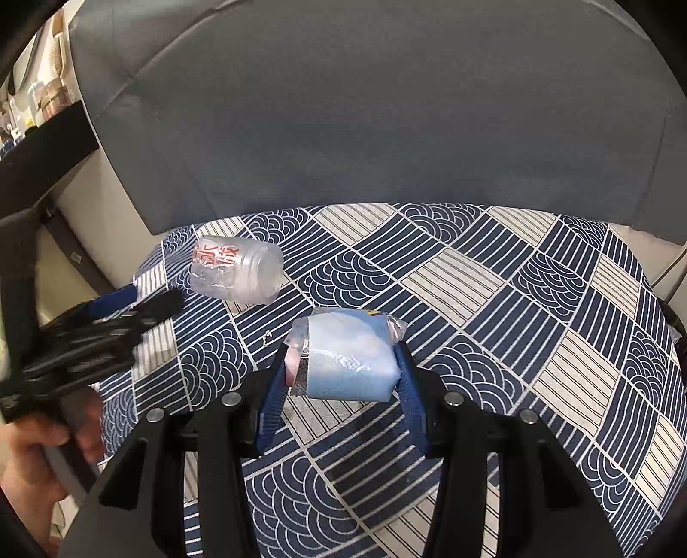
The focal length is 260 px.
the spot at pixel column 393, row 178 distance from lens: 29 centimetres.
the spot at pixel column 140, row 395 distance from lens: 20 centimetres.
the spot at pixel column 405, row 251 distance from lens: 26 centimetres.
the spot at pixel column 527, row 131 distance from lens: 19 centimetres.
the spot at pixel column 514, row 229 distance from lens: 25 centimetres.
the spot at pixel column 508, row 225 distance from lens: 25 centimetres.
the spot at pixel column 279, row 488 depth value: 13 centimetres.
